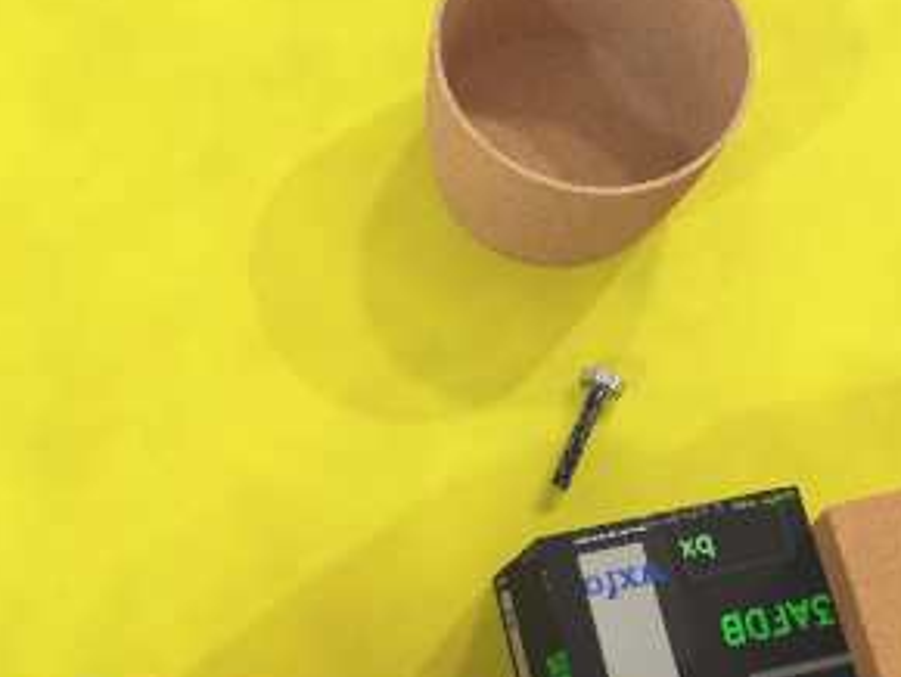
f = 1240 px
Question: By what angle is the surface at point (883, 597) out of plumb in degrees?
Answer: 73°.

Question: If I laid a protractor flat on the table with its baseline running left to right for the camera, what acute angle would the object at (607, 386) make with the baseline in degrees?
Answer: 66°.

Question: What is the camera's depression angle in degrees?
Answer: 71°.

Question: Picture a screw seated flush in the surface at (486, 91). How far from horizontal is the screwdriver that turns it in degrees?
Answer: 90°.

